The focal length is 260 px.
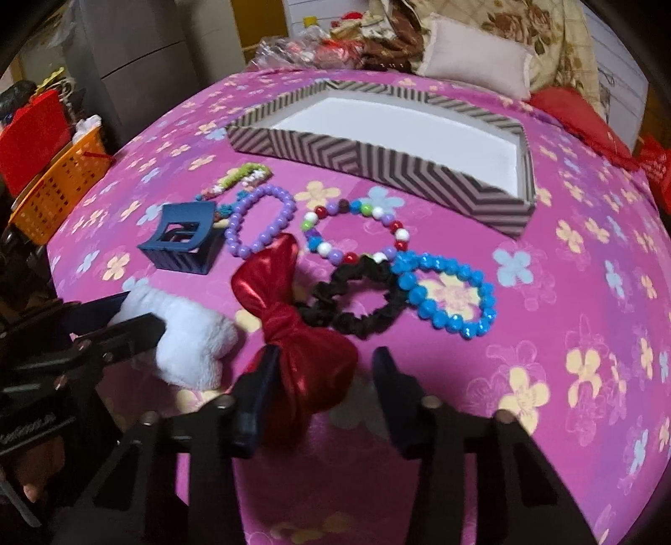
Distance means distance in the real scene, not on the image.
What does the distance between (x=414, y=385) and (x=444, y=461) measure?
39mm

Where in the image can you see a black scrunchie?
(335, 323)

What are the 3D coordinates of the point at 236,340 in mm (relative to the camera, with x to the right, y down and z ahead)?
(-48, 29, 133)

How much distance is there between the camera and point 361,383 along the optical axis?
123 millimetres

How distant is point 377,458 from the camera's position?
3.97 inches

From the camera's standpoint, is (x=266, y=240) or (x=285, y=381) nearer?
(x=285, y=381)

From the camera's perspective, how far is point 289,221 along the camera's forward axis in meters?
0.193

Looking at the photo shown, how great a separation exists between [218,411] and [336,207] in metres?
0.159

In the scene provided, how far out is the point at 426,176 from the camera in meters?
0.171

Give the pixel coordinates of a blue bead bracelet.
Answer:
(486, 302)

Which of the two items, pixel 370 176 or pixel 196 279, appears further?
pixel 370 176

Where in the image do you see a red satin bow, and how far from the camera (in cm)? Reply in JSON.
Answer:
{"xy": [302, 348], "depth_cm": 10.5}

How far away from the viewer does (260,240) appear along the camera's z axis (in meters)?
0.179

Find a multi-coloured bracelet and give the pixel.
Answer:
(323,249)

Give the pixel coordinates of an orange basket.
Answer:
(63, 184)

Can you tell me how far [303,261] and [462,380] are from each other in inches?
4.82

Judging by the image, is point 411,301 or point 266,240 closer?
point 411,301

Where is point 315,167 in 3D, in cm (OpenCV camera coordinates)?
(-0.8, -11.8, 23.5)

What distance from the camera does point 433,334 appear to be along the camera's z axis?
5.20 inches

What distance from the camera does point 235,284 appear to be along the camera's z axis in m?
0.131

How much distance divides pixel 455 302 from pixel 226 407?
134 millimetres

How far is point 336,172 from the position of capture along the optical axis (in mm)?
227
